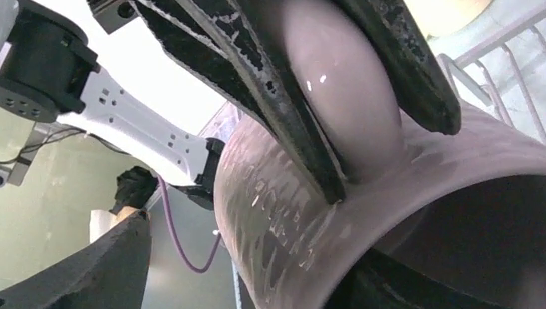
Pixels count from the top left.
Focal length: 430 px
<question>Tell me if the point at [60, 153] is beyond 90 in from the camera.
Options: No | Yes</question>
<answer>No</answer>
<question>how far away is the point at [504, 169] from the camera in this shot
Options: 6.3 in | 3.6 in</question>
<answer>3.6 in</answer>
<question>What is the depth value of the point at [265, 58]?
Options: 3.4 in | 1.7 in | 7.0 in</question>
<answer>3.4 in</answer>
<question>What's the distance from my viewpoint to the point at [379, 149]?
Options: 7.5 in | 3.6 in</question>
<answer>3.6 in</answer>
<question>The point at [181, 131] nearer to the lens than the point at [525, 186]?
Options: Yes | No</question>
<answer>No</answer>
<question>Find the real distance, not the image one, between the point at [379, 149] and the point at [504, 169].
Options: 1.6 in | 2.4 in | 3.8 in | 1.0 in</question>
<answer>1.0 in</answer>
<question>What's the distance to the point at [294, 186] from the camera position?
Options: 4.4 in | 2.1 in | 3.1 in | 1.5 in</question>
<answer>4.4 in</answer>
